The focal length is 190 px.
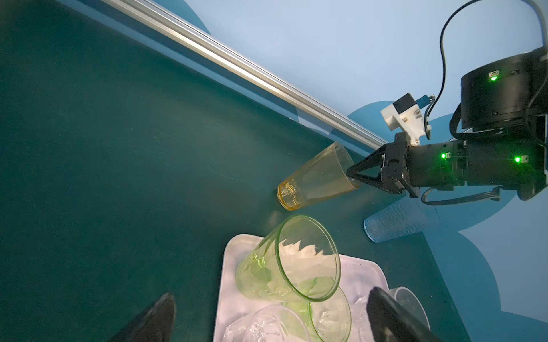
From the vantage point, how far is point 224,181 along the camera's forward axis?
342mm

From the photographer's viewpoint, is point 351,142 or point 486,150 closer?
point 486,150

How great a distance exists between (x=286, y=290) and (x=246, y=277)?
8.6 cm

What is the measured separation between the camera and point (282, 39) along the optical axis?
0.419 metres

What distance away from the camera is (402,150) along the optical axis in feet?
0.822

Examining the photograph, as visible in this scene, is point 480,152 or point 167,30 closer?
point 480,152

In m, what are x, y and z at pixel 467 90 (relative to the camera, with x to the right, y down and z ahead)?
(0.216, -0.093, 0.210)

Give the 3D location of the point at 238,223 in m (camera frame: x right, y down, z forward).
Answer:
(-0.055, 0.066, 0.321)

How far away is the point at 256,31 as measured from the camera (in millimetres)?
409

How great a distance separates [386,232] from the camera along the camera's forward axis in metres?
0.456

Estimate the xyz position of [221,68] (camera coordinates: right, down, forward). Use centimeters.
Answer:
(-11.3, -24.5, 44.3)

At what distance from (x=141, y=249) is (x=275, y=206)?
220 millimetres

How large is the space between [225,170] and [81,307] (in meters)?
0.238

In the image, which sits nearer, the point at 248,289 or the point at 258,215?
the point at 248,289

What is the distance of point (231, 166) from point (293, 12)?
1.036 feet

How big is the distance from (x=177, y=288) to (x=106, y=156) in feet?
0.646

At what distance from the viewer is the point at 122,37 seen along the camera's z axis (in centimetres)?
37.4

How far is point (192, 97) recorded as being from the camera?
0.396 meters

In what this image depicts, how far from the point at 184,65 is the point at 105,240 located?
36.9 centimetres

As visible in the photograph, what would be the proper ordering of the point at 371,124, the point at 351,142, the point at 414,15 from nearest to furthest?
the point at 414,15 < the point at 371,124 < the point at 351,142

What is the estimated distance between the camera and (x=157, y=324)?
0.075 m

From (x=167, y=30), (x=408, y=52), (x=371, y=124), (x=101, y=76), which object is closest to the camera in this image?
(x=101, y=76)

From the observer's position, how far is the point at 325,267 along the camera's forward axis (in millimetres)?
218
